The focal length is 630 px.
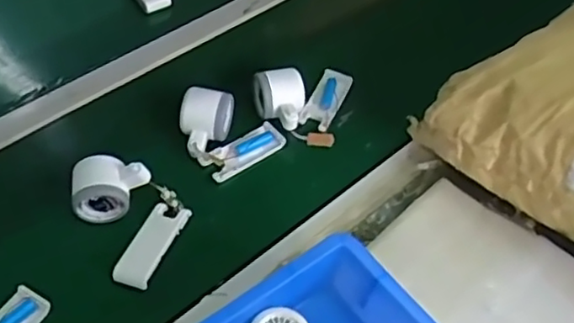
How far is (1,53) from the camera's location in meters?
0.845

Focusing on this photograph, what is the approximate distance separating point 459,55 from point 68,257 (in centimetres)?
59.0

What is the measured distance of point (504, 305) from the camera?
643mm

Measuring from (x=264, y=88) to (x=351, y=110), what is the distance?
12.7 centimetres

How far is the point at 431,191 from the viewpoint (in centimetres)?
71.3

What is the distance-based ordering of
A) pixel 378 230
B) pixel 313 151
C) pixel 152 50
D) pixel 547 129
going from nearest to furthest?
pixel 547 129
pixel 378 230
pixel 313 151
pixel 152 50

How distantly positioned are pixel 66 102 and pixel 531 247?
22.43 inches

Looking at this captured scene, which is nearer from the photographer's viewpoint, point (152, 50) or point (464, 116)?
point (464, 116)

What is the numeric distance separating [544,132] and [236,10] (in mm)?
477

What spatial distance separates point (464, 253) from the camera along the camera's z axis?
665 mm

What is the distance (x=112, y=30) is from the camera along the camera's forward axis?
88.1 centimetres

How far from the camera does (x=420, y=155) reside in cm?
76.5

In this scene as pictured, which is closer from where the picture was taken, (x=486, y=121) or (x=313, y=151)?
(x=486, y=121)

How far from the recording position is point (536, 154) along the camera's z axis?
63.2 cm

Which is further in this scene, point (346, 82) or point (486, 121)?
point (346, 82)

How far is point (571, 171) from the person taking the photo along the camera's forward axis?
2.028 feet

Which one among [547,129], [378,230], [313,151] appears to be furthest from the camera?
[313,151]

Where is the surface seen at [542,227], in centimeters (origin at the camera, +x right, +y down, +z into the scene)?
(28.3, 7.3, 70.3)

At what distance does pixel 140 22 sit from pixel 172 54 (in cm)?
8.0

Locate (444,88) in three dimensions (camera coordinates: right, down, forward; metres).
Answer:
(0.174, -0.080, 0.695)

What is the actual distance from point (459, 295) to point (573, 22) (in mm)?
303

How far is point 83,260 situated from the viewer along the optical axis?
805 mm

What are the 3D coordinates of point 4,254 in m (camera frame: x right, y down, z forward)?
(-0.376, 0.124, 0.821)
